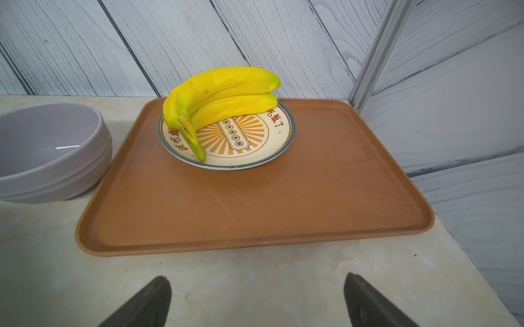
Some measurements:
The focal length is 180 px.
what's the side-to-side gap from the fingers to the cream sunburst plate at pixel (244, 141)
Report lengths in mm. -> Left 22 mm
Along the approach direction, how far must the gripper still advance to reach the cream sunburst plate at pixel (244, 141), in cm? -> 20 cm
